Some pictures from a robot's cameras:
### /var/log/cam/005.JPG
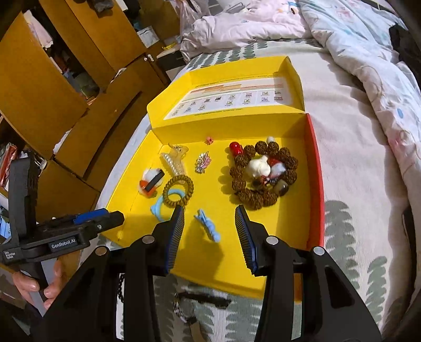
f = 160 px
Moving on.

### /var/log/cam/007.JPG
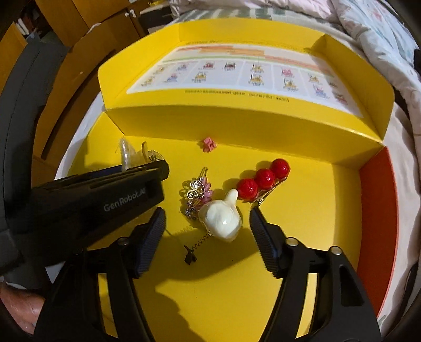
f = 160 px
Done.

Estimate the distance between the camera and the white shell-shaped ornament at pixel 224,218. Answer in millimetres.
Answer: 104
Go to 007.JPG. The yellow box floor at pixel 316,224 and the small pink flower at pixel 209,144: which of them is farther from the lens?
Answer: small pink flower
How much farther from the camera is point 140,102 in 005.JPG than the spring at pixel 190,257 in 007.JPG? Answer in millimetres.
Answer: 1001
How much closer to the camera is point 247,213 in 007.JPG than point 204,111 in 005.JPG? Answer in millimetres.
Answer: 177
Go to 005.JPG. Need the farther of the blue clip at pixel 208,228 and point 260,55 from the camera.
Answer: point 260,55
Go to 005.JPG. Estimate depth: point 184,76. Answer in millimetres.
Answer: 454
